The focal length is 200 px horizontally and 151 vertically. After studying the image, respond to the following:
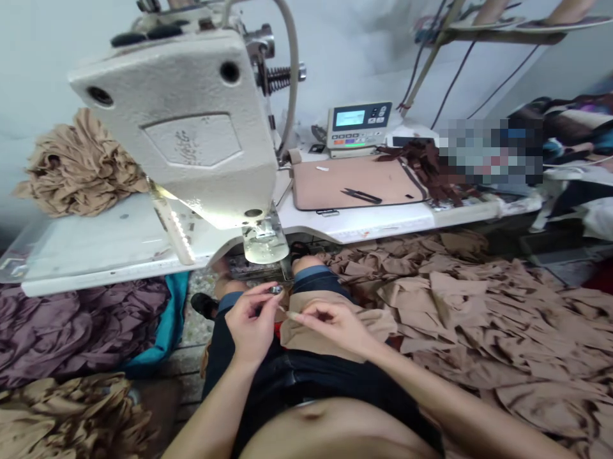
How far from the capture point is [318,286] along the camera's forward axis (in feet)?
1.793

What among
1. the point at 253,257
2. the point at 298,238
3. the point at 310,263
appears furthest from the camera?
the point at 298,238

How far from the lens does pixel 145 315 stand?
96.6 cm

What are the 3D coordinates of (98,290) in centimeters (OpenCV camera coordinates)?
(-97.9, 38.7, 80.6)

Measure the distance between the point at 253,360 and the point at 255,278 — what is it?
87.9cm

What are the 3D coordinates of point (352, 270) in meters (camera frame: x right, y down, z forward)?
(0.204, 0.252, 0.974)

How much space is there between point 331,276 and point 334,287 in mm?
38

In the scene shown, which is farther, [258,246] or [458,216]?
[458,216]

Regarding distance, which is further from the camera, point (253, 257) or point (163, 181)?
point (253, 257)

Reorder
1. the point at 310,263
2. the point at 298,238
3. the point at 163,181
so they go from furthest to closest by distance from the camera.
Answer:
the point at 298,238 > the point at 310,263 > the point at 163,181

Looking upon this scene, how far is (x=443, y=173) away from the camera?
0.578m

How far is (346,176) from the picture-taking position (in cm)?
56.1

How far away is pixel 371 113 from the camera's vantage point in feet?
1.827

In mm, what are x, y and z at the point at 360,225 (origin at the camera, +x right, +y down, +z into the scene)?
(120, -12, 483)

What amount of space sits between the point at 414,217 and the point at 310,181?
10.68 inches

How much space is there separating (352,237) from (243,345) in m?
0.342

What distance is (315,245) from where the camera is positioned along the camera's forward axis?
1.179 m

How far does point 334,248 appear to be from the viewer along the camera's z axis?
1.322 meters

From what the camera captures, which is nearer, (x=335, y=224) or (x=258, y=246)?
(x=258, y=246)

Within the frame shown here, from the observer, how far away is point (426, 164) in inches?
22.19

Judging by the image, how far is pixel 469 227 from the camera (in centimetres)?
131.8

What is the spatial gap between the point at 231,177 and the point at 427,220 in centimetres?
48.6

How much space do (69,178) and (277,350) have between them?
29.10 inches
